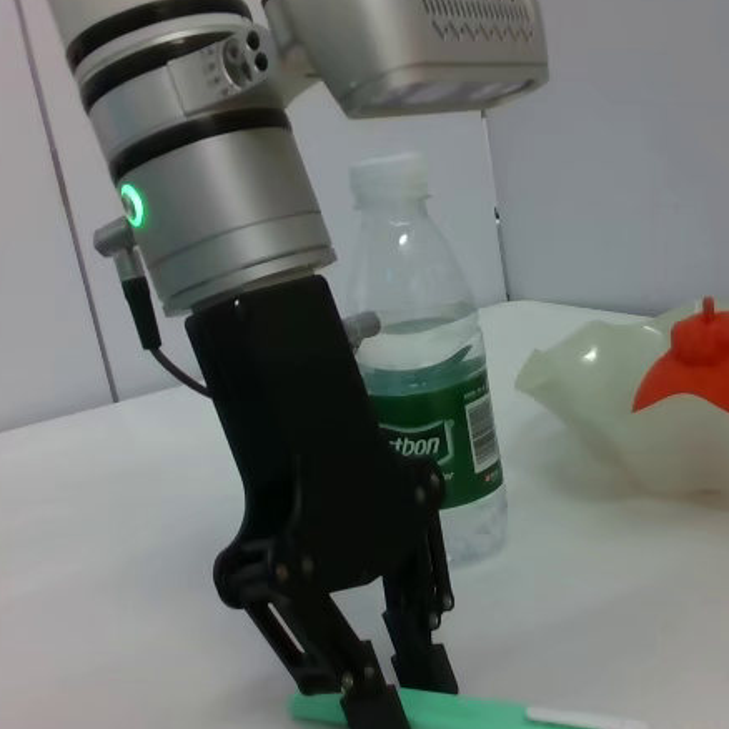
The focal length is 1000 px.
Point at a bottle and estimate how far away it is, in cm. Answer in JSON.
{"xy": [421, 365], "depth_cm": 41.6}
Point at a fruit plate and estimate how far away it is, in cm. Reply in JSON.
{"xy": [681, 448], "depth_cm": 44.2}
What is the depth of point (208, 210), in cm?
28.1
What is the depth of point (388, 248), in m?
0.420
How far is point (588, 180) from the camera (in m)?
0.902
